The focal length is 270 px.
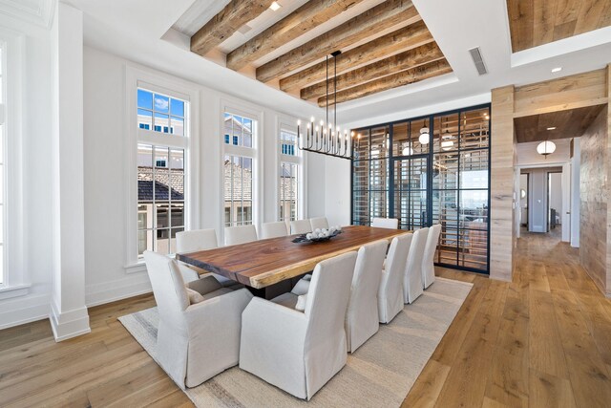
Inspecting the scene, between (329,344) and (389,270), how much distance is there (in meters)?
1.02

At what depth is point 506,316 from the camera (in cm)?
286

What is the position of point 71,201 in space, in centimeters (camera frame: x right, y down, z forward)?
(-216, -3, 249)

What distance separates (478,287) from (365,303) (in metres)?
2.48

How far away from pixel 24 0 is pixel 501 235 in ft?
20.9

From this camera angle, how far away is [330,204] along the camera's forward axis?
6.51 metres

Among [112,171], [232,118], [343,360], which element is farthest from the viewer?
[232,118]

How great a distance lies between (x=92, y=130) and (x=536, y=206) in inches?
488

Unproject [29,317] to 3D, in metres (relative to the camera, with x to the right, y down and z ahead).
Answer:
(-2.79, 1.15, 2.73)

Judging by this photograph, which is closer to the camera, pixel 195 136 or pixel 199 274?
pixel 199 274

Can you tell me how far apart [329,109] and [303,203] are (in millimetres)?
2009

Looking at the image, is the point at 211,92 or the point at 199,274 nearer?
the point at 199,274

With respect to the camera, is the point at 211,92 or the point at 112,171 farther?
the point at 211,92

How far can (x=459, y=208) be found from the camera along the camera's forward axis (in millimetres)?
4660

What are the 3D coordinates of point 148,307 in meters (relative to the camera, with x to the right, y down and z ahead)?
(-1.78, 1.17, 3.07)

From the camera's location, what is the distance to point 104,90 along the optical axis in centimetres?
316

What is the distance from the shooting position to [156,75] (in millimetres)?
3561

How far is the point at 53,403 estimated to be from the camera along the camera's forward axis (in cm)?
167

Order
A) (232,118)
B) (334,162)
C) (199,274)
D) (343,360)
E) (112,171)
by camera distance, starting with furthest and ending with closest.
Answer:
1. (334,162)
2. (232,118)
3. (112,171)
4. (199,274)
5. (343,360)

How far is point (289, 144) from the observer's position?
5754 millimetres

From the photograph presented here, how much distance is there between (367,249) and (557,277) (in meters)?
4.17

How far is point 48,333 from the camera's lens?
249 centimetres

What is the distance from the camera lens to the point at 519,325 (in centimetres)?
267
